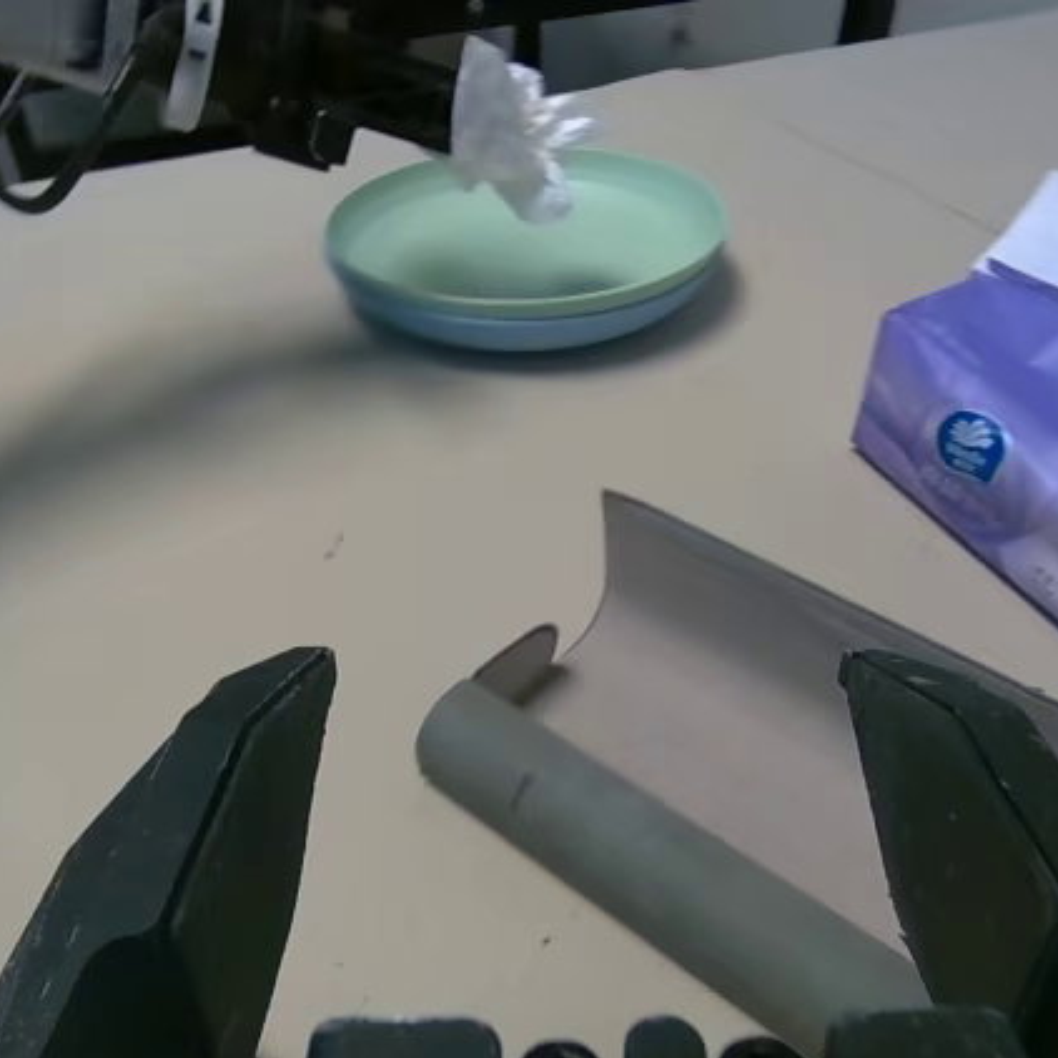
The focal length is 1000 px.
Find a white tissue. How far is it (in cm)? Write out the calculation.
Location: (512, 126)
Edge pixels: (484, 182), (543, 83)
Size in the image = √((543 − 484)² + (182 − 83)²) = 115 px
Actual size ≈ 3.7 cm
Distance from the camera = focal length × actual size / size in the image = 1000 × 3.7 / 115 = 32.2 cm
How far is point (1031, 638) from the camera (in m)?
0.305
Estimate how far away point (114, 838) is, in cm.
8.4
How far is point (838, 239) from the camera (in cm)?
51.7
